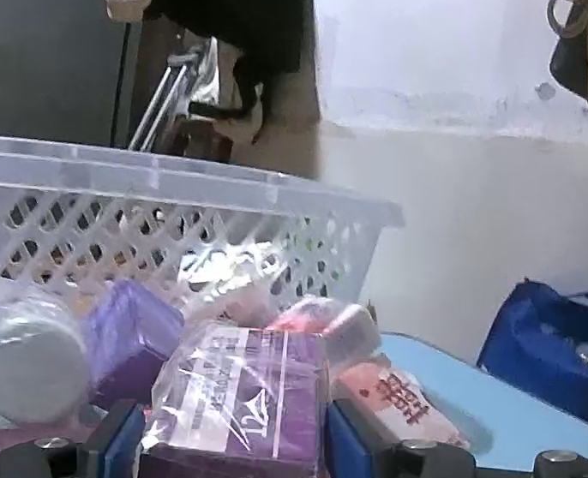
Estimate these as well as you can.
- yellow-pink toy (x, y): not in view
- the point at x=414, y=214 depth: 1.16 metres
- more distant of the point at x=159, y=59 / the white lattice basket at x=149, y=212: the point at x=159, y=59
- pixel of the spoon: no spoon in this image
